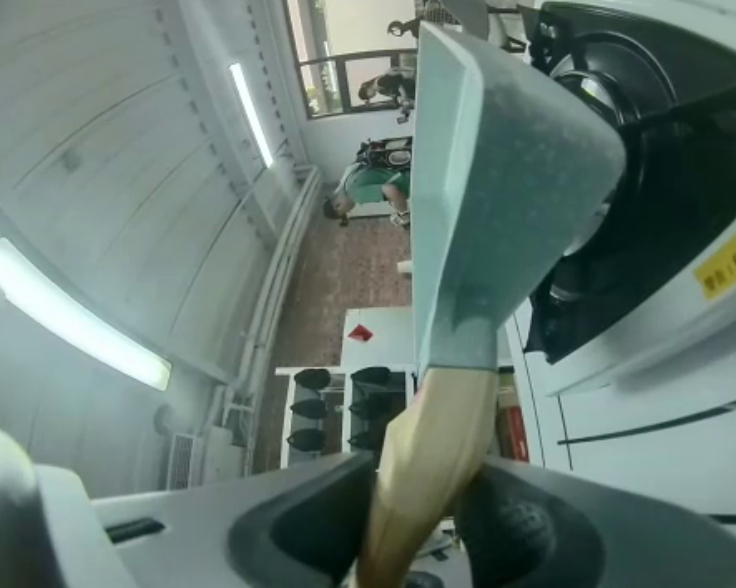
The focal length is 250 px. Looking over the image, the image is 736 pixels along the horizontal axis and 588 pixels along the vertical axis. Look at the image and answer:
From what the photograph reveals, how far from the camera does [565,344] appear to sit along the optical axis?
0.140 meters

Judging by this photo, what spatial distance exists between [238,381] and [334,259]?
1852 mm

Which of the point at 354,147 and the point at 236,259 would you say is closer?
the point at 236,259

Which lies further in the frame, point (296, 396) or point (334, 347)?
point (334, 347)

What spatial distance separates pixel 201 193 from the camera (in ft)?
7.211

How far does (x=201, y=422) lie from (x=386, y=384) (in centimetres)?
161.4

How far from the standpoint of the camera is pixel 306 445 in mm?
1392

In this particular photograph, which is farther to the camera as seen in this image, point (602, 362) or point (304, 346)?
point (304, 346)

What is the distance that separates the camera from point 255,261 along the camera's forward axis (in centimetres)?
303.0

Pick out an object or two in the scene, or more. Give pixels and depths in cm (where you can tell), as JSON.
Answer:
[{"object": "handle", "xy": [417, 482], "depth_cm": 6.0}, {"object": "pan", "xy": [499, 160]}, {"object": "stove", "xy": [696, 110]}]

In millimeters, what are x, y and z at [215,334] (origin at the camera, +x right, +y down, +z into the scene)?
(-1444, 340, 2234)

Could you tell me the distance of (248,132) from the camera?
280.4 centimetres

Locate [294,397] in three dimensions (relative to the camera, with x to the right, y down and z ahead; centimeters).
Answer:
(-52.2, 69.7, 163.8)

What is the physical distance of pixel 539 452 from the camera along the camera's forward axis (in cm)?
27.3

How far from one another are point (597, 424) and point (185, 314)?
2.476 metres

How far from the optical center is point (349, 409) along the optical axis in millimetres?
1501

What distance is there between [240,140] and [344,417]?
122.21 inches

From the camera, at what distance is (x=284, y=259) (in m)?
3.089
